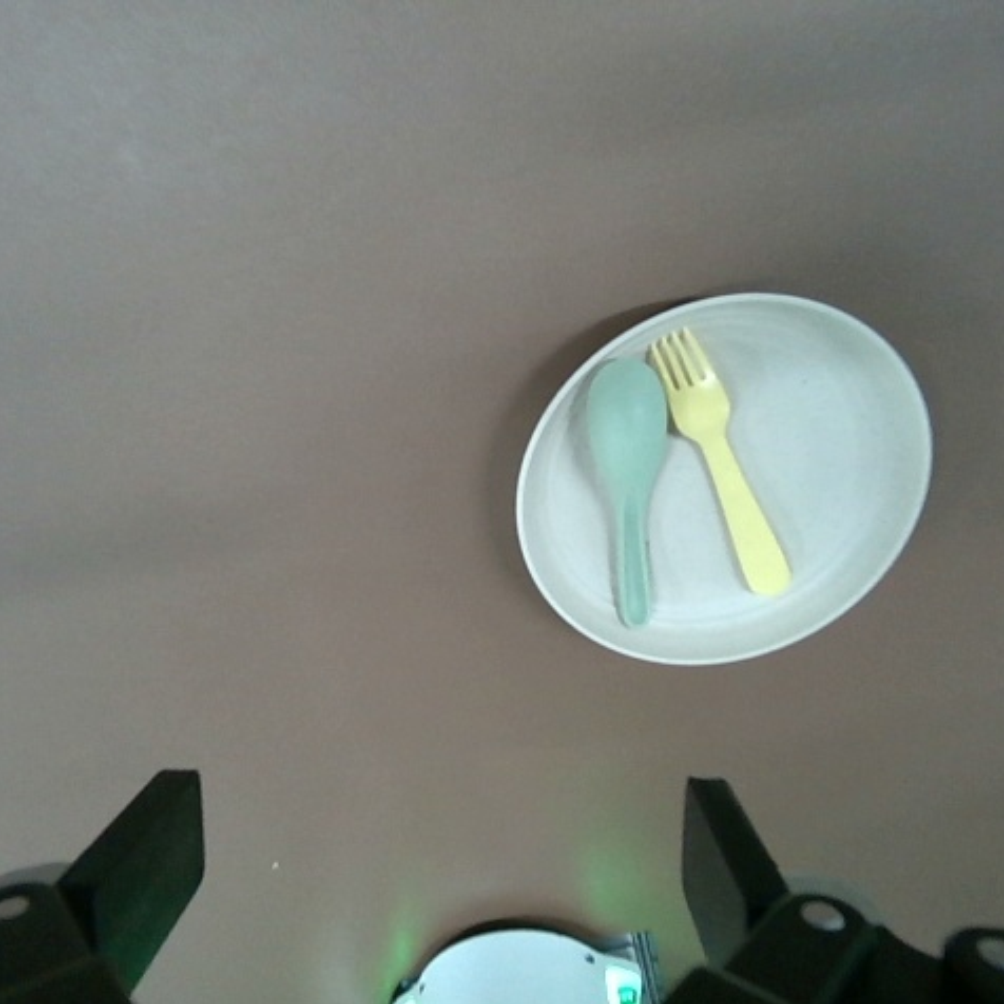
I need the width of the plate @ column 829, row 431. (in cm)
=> Roughly 19.8 cm.
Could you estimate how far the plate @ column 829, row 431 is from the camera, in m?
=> Around 0.400 m.
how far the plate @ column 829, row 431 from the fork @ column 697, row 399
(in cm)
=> Around 7.7 cm.
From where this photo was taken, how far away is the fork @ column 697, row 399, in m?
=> 0.375 m from the camera.
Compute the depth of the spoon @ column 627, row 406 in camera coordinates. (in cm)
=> Estimated at 36.7 cm.
